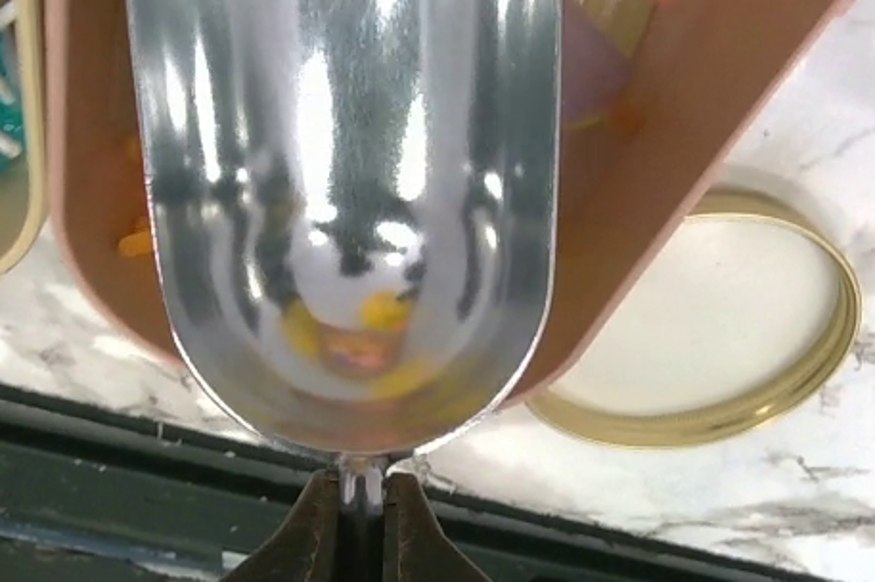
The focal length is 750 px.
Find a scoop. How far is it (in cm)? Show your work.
Location: (343, 156)
Opposite edges: (156, 234), (552, 234)
Size in pixels = 552 - 156 = 396 px
Actual size ~ 6.1 cm
Distance = focal length * actual size / size in pixels = 750 * 6.1 / 396 = 11.6 cm
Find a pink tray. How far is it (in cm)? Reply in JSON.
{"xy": [705, 98], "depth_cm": 12.0}
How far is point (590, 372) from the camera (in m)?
0.216
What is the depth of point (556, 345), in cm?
15.5
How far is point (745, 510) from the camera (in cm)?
27.0
